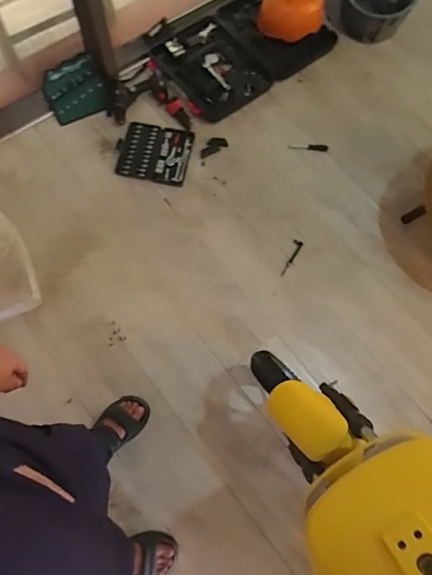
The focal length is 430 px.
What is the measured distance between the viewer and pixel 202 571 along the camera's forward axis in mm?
1150

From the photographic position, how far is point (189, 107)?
1.51 m

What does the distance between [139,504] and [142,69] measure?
1435mm

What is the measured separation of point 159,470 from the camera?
1234mm

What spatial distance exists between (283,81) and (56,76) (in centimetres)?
81.0

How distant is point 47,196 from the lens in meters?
1.41

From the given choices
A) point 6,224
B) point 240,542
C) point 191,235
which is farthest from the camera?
point 191,235

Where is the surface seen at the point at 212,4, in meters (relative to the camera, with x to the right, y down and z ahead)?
(-0.015, -1.090, 1.672)

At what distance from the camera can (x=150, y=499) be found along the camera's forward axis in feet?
3.95

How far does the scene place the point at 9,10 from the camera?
5.425ft

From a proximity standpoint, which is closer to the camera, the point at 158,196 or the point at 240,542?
the point at 240,542

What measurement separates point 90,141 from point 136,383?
83.9 cm

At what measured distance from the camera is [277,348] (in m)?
1.35

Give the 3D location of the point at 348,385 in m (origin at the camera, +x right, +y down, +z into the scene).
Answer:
(0.406, 0.300, 1.334)

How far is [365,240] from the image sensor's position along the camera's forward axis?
1.45m

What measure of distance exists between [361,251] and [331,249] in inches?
3.86

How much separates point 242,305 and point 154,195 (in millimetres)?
481

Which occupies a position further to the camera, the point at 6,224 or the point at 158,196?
the point at 158,196

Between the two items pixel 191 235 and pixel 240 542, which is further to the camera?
pixel 191 235

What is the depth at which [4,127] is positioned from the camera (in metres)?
1.54

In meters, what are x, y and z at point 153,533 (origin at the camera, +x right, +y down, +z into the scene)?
(-0.168, 0.663, 1.167)

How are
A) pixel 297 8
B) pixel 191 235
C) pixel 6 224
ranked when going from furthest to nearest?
pixel 297 8
pixel 191 235
pixel 6 224

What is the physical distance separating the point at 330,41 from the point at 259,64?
282 millimetres
